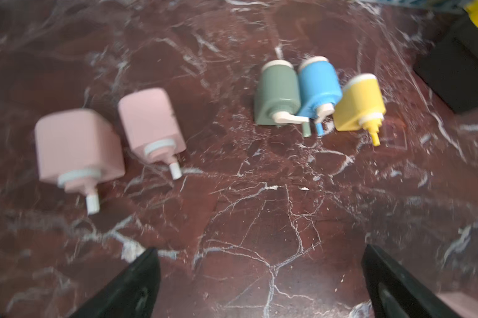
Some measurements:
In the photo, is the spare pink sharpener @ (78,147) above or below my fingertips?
above
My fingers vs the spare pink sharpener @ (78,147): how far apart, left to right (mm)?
left 191 mm
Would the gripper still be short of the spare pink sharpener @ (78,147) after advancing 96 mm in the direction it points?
yes
